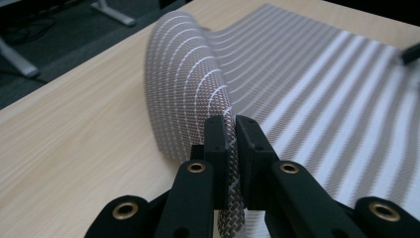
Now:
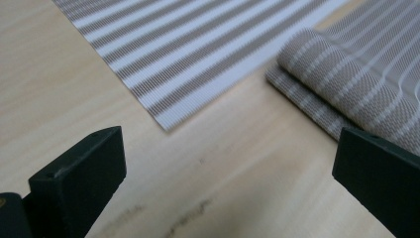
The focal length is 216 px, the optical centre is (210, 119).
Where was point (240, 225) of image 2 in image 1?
out of view
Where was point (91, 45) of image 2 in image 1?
out of view
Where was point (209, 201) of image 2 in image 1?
out of view
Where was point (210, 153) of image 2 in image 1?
out of view
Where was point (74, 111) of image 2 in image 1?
out of view
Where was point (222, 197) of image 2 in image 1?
out of view
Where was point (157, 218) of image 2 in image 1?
out of view
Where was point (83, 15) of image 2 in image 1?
out of view
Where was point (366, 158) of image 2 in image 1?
on the gripper
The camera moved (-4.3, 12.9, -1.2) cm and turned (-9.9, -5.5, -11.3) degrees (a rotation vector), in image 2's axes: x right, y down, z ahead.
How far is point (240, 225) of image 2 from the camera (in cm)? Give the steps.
Same point in image 1: out of view, so can't triangulate
Depth by eye ≈ 12.6 cm
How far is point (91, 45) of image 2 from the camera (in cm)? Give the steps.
Same point in image 1: out of view, so can't triangulate
Depth by eye ≈ 19.1 cm
